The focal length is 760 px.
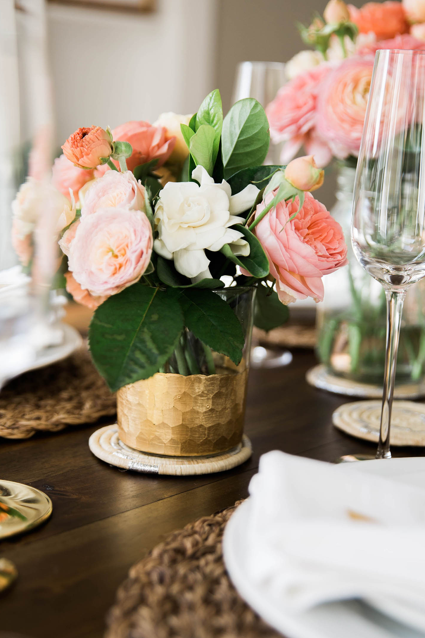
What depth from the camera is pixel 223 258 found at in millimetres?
636

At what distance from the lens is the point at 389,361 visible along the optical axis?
2.25 feet

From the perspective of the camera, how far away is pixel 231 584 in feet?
1.39

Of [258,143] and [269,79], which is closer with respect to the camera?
[258,143]

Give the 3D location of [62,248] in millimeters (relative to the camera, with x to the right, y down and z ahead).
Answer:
(-124, -58, 632)

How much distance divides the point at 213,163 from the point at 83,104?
2115mm

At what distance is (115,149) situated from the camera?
2.10 feet

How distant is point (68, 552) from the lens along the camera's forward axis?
19.3 inches

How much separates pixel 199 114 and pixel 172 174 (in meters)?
0.07

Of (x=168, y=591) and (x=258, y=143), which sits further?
(x=258, y=143)

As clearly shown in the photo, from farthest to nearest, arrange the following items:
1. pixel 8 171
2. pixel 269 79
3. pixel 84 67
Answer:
pixel 84 67 → pixel 269 79 → pixel 8 171

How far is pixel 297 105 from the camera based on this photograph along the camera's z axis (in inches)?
35.9

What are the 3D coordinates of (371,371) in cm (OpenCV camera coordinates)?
(20, 7, 96)

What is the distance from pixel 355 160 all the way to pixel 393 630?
66cm

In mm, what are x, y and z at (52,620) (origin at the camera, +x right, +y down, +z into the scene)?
(-86, 162, 407)

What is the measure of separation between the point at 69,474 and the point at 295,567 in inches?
12.1

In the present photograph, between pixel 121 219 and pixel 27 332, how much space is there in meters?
0.22

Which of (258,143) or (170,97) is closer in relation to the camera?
(258,143)

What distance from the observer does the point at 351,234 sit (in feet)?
2.15

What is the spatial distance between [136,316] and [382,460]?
214 millimetres

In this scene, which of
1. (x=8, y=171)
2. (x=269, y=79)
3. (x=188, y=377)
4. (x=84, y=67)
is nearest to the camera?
(x=8, y=171)

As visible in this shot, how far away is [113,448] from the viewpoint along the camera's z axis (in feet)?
2.20

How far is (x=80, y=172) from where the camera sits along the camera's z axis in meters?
0.66
